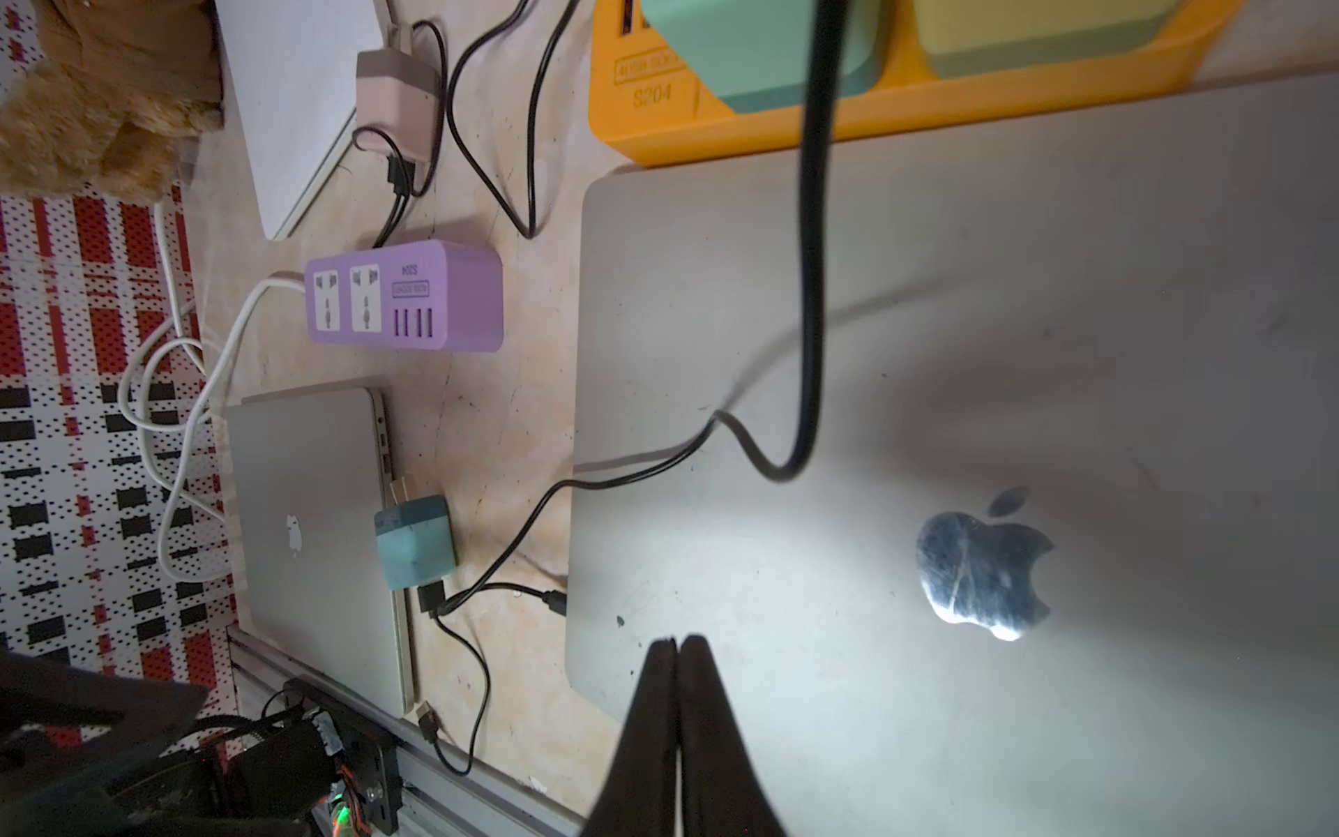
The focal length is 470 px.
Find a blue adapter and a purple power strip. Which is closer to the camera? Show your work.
Blue adapter: at (415, 540), depth ~ 26.9 cm
Purple power strip: at (406, 303), depth ~ 24.1 cm
Compare the depths: 24.1 < 26.9
Answer: purple power strip
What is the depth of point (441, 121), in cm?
26.3
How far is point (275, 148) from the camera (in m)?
0.358
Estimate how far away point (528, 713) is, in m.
0.259
